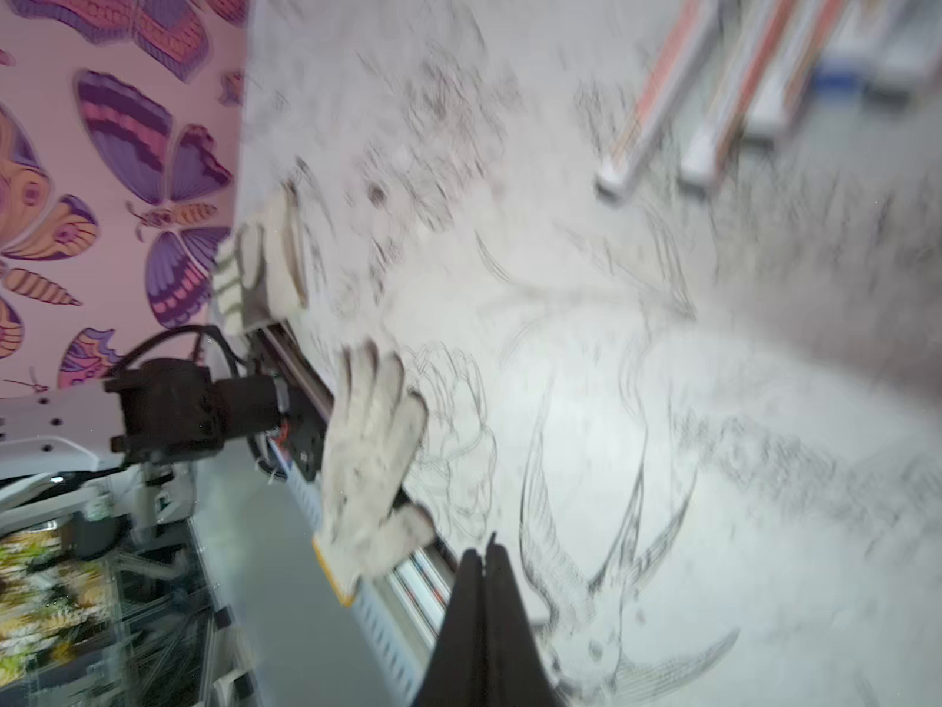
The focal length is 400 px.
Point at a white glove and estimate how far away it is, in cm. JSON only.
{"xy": [367, 538], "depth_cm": 34.2}
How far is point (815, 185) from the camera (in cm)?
14.0
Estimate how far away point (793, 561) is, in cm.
15.1
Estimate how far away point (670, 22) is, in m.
0.168
